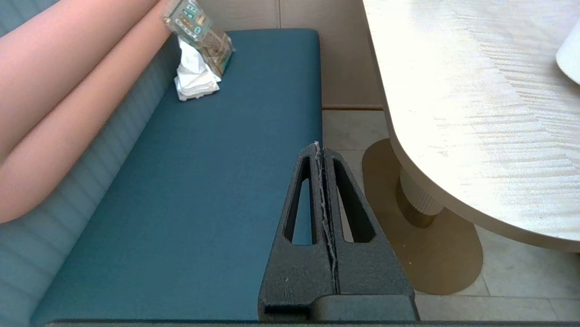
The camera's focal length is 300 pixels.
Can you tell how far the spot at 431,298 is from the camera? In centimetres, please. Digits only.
90.8

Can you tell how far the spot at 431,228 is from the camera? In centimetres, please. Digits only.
106.6

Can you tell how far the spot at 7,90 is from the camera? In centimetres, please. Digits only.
47.1

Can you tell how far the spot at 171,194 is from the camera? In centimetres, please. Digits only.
72.2

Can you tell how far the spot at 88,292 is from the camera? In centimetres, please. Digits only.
57.3

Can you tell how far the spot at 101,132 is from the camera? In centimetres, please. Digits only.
72.4

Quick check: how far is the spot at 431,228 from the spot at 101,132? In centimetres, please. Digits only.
108.2

